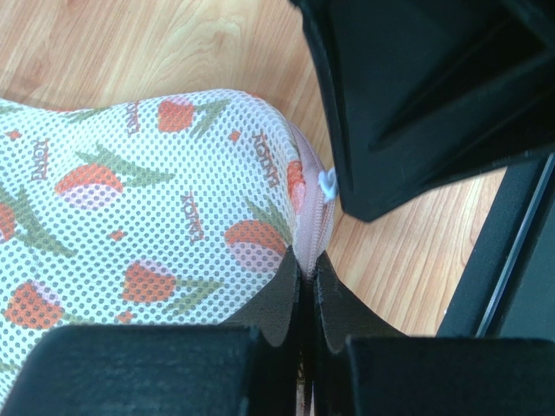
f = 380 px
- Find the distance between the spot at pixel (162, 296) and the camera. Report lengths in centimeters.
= 17.0
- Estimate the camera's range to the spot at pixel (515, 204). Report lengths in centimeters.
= 18.6
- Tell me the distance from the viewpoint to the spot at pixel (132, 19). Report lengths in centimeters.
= 22.0
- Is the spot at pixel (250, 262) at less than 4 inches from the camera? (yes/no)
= no
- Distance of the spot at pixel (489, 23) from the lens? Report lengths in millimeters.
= 69
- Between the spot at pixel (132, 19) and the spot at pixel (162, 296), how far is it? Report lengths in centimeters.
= 15.7
